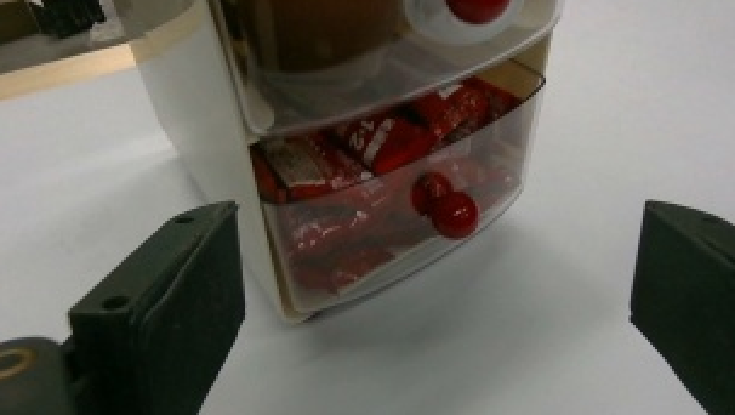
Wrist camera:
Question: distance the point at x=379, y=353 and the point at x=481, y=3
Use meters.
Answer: It's about 0.140 m.

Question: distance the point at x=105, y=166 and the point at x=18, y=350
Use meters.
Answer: It's about 0.269 m.

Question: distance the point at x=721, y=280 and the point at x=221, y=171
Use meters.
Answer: It's about 0.157 m.

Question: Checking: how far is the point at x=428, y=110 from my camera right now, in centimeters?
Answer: 19.5 cm.

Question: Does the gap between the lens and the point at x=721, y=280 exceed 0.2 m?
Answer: No

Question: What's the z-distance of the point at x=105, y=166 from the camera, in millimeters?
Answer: Depth: 307 mm.

